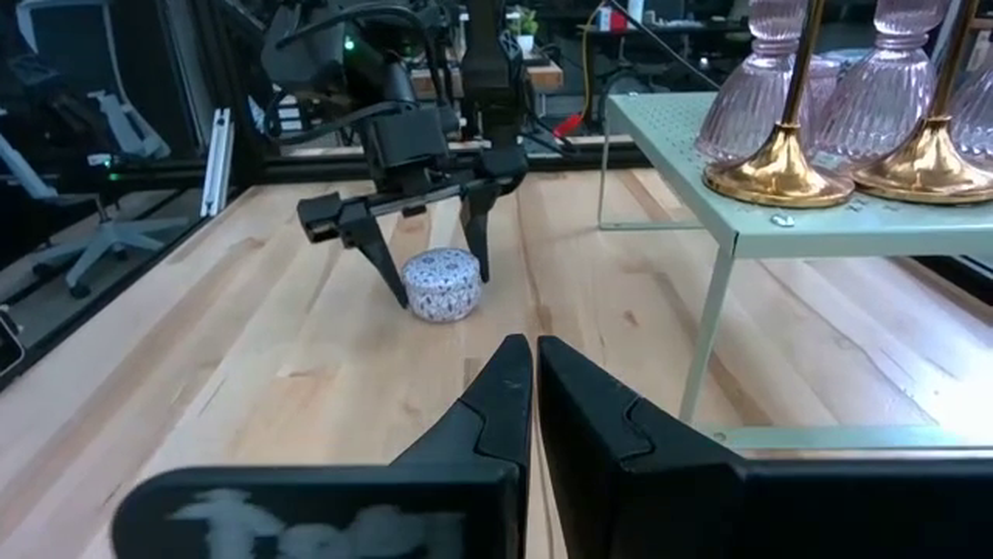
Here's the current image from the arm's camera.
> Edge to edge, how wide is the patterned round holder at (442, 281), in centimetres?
About 5.6 centimetres
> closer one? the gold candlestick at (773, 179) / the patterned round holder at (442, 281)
The gold candlestick
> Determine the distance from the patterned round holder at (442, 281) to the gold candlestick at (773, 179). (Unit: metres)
About 0.221 metres
